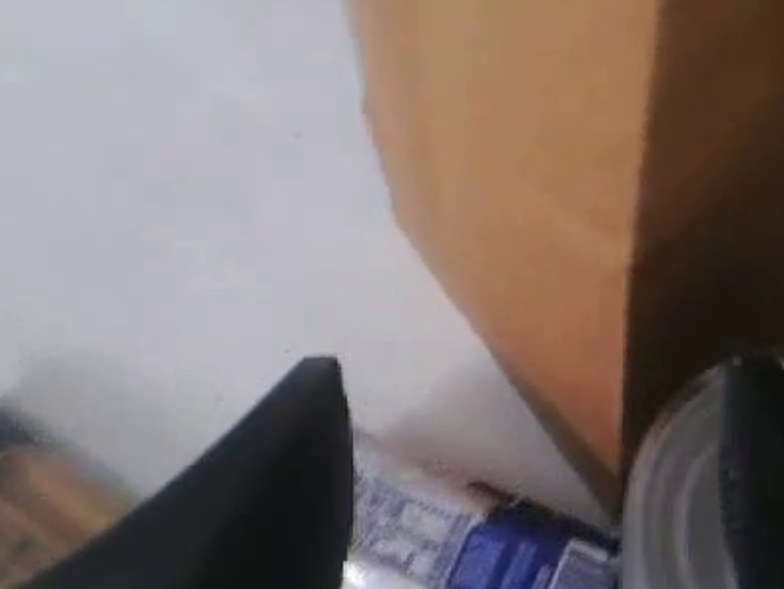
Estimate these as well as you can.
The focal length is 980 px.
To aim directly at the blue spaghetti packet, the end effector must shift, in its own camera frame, down.
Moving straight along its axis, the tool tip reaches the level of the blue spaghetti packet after 9.2 centimetres.
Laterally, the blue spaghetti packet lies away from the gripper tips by 1.3 centimetres to the left.
